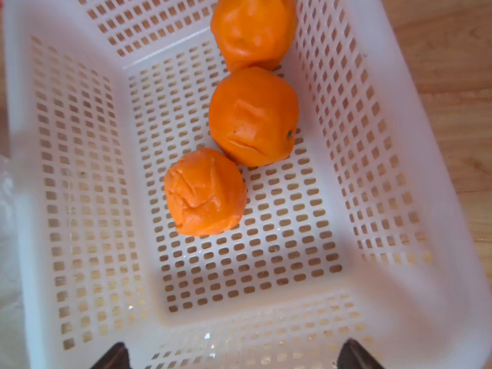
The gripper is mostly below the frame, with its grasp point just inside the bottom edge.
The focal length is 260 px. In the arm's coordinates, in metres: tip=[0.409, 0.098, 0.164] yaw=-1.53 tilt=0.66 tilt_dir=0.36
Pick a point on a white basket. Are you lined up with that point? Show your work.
White basket: at (346, 256)
Going straight down, the gripper lands at: (276, 293)
Gap right in the picture ≈ 0.061 m
Gap up in the picture ≈ 0.032 m
Picture right, in the arm's axes = (cos(yaw), sin(yaw)) = (cos(-1.53), sin(-1.53)) = (0.041, -0.999)
Picture up, in the arm's axes = (-sin(yaw), cos(yaw)) = (0.999, 0.041)
Move = gap right × picture right + gap up × picture up = 0.061 × (0.041, -0.999) + 0.032 × (0.999, 0.041) = (0.034, -0.060) m
New position = tip + move = (0.409, 0.098) + (0.034, -0.060) = (0.443, 0.038) m
Distance to move = √(0.034² + (-0.060)²) = 0.069 m
Lined up (within 0.02 m)? 0.069 ≥ 0.02, so no
